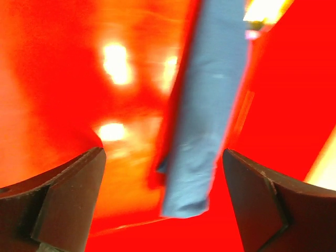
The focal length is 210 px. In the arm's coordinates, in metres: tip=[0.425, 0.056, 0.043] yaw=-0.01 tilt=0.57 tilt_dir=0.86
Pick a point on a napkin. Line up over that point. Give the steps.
Napkin: at (210, 105)
Where the gripper would land: (152, 136)
Error right in the image ≈ 0.039 m
Error up in the image ≈ 0.029 m
Image right, in the arm's axes = (cos(yaw), sin(yaw)) = (cos(-0.01), sin(-0.01)) = (1.000, -0.010)
Image up, in the arm's axes = (-sin(yaw), cos(yaw)) = (0.010, 1.000)
Move = error right × image right + error up × image up = 0.039 × (1.000, -0.010) + 0.029 × (0.010, 1.000) = (0.039, 0.029) m
New position = tip + move = (0.425, 0.056) + (0.039, 0.029) = (0.464, 0.085) m
Distance to move = √(0.039² + 0.029²) = 0.049 m
Lined up already (within 0.02 m)? 0.049 ≥ 0.02, so no
